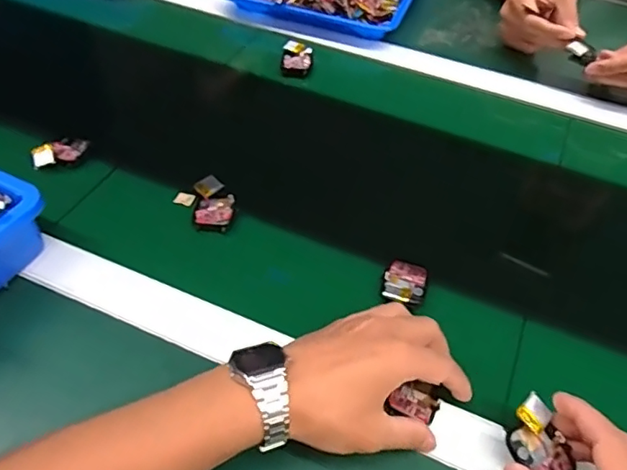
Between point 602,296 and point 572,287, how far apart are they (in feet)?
0.17

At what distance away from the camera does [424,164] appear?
3.955 ft

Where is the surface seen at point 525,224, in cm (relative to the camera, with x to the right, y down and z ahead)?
(43.2, -2.2, 108.5)

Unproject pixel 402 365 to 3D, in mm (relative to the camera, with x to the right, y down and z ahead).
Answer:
(55, 80, 335)

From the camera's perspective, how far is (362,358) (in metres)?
0.33

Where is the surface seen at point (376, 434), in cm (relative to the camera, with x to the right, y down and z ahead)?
(3.9, 12.1, 33.5)

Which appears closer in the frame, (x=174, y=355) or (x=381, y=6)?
(x=174, y=355)

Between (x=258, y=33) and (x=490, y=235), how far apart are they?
0.70 meters

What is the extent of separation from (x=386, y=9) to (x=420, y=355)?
51.4 cm

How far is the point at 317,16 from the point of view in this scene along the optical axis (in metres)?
0.68

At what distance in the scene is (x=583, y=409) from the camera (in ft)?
1.06

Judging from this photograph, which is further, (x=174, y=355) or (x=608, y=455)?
(x=174, y=355)

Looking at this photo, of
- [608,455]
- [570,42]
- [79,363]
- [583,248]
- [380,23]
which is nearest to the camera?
[608,455]

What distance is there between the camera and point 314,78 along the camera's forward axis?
667 millimetres

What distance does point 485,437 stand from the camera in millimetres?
373

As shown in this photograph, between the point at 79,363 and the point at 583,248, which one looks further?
the point at 583,248

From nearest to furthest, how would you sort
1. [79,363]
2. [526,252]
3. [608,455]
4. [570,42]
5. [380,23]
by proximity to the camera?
[608,455], [79,363], [570,42], [380,23], [526,252]

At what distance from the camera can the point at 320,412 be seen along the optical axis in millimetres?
321

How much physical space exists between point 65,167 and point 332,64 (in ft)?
1.07

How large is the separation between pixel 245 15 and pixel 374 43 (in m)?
0.18

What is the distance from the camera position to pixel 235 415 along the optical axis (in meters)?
0.30

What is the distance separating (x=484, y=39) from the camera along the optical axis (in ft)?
2.29
